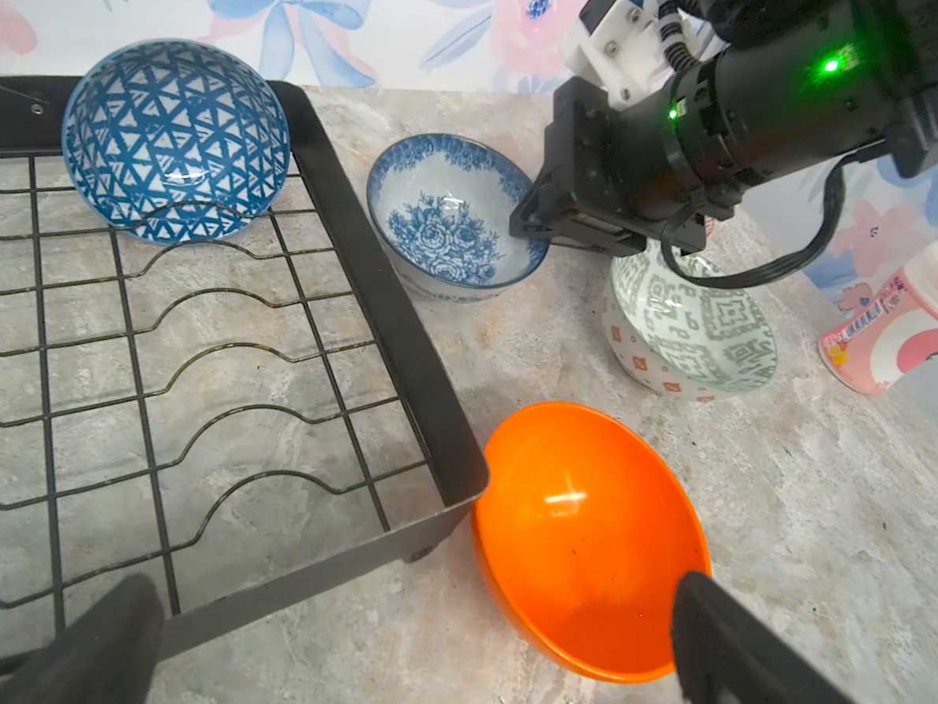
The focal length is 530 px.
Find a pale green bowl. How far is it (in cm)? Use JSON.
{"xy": [702, 319], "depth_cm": 39.4}
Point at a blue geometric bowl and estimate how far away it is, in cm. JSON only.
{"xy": [175, 141], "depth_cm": 32.5}
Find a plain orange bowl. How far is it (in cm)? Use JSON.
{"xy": [580, 532], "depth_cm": 27.3}
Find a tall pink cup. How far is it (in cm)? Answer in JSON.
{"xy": [925, 319], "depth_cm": 38.0}
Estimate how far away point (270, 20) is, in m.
0.457
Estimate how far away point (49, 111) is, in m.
0.300
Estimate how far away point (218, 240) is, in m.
0.347
